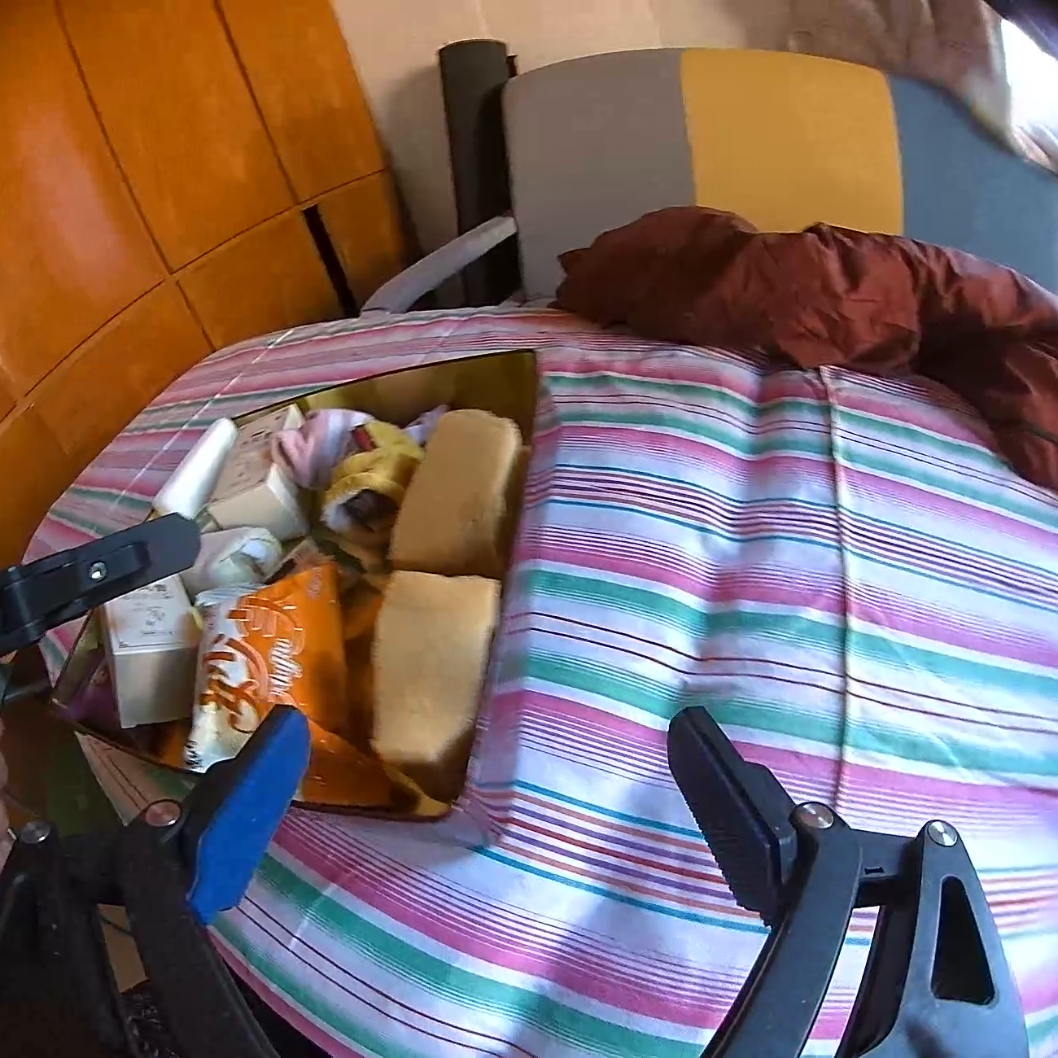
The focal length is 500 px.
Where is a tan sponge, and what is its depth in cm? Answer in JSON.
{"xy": [433, 622], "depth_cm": 16.0}
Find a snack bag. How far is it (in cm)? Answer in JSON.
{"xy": [270, 644], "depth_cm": 17.5}
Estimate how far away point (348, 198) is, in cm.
99.5
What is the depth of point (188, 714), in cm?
22.4
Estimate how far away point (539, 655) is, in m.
0.214
